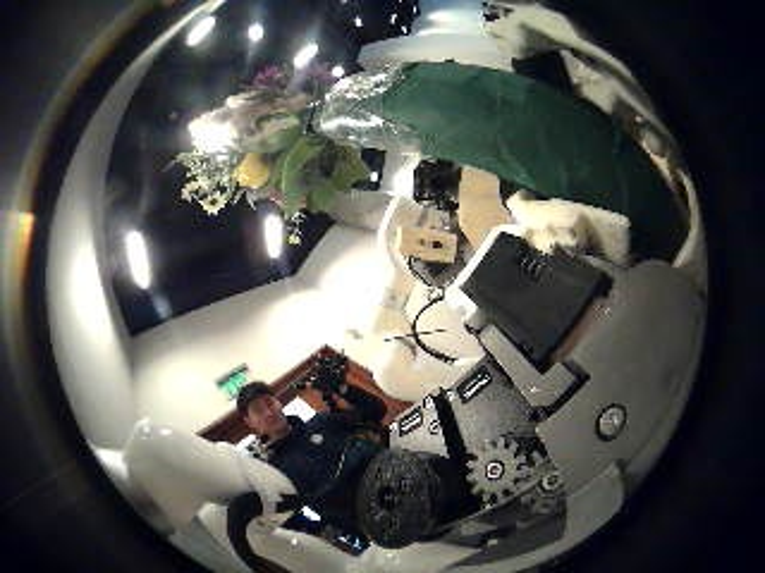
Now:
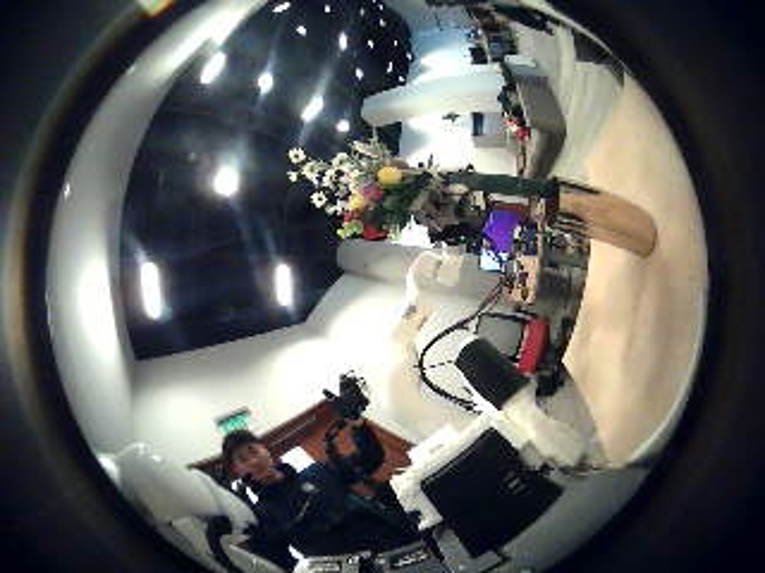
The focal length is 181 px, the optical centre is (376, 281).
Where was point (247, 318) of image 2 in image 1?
[237, 276]
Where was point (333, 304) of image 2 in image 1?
[324, 255]
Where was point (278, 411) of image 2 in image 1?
[277, 364]
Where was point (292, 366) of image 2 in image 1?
[287, 319]
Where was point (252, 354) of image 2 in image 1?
[245, 311]
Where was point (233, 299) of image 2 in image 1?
[222, 257]
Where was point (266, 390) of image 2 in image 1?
[263, 345]
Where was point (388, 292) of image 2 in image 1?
[380, 243]
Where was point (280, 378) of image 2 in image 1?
[276, 332]
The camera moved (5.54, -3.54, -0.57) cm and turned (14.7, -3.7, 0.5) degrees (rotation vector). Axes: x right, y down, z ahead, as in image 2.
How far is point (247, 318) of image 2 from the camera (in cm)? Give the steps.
Match in image 1: (237, 276)
Lens distortion: too large to triangulate
Depth by eye ≈ 226.2 cm
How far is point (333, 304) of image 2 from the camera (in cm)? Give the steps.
Match in image 1: (324, 255)
Lens distortion: small
Without the rotation = (324, 255) rotated by (-14.7, 3.7, -0.5) degrees = (337, 302)
Disparity in x = 337 - 333 = 4 px, too small to triangulate
Depth by eye ≈ 321.0 cm
